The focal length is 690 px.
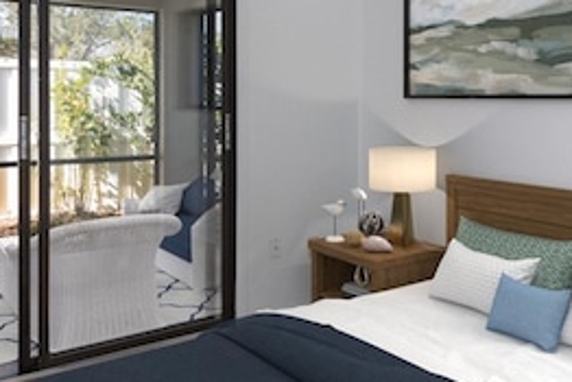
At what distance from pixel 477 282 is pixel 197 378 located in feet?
4.17

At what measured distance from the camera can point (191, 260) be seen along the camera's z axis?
4085 millimetres

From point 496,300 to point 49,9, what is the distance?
251 cm

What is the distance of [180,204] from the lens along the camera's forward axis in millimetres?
4000

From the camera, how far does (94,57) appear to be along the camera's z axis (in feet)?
11.9

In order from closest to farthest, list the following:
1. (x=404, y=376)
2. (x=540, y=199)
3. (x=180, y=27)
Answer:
1. (x=404, y=376)
2. (x=540, y=199)
3. (x=180, y=27)

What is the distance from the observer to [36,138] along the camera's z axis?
350 centimetres

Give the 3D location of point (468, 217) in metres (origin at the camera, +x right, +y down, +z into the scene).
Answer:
(0.97, 0.13, 3.64)

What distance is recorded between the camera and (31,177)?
3520 mm

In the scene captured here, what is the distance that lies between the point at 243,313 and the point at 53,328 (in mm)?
1037

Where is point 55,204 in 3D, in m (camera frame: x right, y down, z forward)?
(-1.15, 0.05, 3.62)

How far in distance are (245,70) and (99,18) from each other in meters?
0.86

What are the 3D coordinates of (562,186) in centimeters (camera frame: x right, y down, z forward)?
(131, -3, 321)

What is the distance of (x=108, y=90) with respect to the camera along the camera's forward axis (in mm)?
3689

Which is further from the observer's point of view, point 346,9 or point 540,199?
point 346,9

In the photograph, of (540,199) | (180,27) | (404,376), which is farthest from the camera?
(180,27)

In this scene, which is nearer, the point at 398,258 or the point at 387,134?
the point at 398,258

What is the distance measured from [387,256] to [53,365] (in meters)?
1.76

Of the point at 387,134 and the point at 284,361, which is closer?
the point at 284,361

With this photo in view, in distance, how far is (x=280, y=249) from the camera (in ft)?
14.1

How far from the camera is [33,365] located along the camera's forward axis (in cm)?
364

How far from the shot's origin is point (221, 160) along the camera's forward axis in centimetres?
407

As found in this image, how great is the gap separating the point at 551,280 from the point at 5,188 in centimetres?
477
